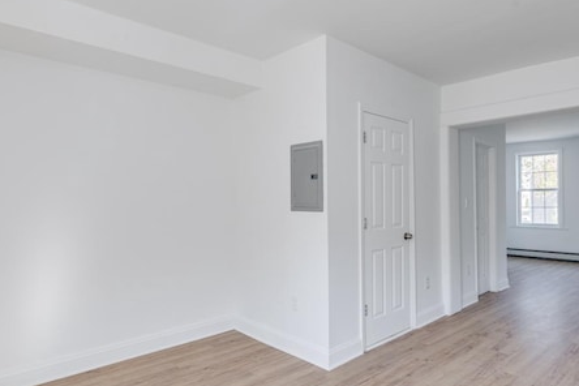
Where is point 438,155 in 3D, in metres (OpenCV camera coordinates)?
(1.69, -0.42, 4.20)

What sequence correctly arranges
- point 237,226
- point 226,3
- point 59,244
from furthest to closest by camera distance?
point 237,226, point 59,244, point 226,3

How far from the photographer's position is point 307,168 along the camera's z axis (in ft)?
10.4

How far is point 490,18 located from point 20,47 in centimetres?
333

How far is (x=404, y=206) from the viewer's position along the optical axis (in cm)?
371

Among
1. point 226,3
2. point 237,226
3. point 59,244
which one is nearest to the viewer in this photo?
point 226,3

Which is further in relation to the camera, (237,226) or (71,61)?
(237,226)

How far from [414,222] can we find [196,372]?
2.38 metres

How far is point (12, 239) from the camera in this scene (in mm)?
2958

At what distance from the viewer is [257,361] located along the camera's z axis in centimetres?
320

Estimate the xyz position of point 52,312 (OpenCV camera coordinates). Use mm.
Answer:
(-1762, 905, 3078)

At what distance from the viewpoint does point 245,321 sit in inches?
153

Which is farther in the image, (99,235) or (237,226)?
(237,226)

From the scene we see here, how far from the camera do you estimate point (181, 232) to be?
148 inches

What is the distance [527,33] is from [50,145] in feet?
12.4

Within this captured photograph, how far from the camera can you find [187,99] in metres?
3.84

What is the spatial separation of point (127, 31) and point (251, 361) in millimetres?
2713

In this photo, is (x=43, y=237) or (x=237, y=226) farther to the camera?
(x=237, y=226)

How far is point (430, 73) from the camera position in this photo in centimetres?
386

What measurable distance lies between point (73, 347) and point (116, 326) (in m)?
0.32

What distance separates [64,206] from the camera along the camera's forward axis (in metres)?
3.17

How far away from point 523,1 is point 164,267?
353 centimetres

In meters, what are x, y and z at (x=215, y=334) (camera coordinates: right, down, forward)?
(-0.72, 1.42, 3.89)
